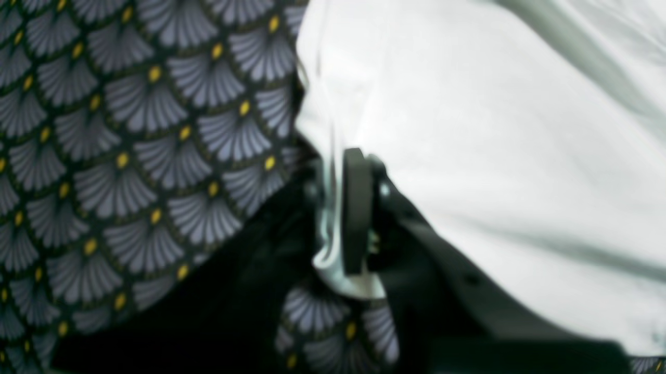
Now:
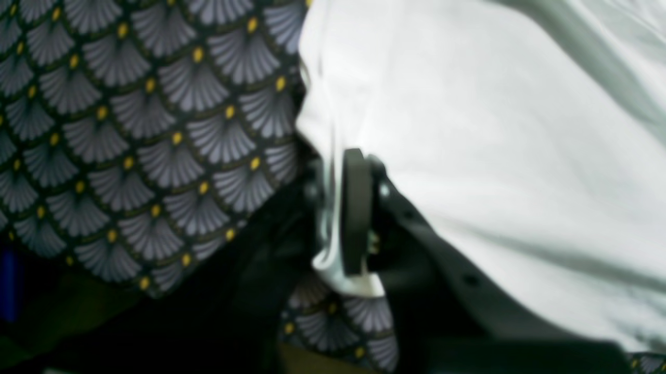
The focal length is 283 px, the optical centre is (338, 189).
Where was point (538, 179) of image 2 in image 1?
out of view
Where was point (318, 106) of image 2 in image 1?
moved
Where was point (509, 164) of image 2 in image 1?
out of view
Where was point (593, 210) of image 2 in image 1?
out of view
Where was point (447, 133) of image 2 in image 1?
out of view
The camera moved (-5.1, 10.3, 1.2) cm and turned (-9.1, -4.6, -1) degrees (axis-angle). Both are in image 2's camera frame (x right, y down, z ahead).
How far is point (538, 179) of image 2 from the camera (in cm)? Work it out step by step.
Same point in image 1: out of view, so can't triangulate
Depth ≈ 12.9 cm
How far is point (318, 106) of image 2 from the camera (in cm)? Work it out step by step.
Same point in image 1: it moved, so can't triangulate
Depth ≈ 11.7 cm
